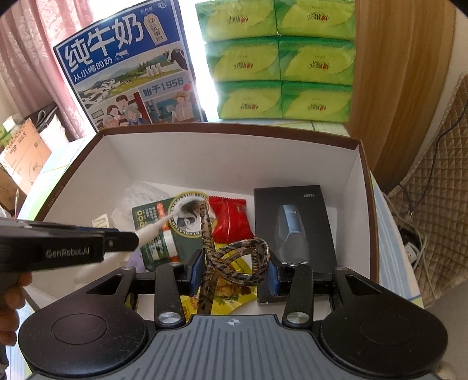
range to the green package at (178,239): 26.1 cm
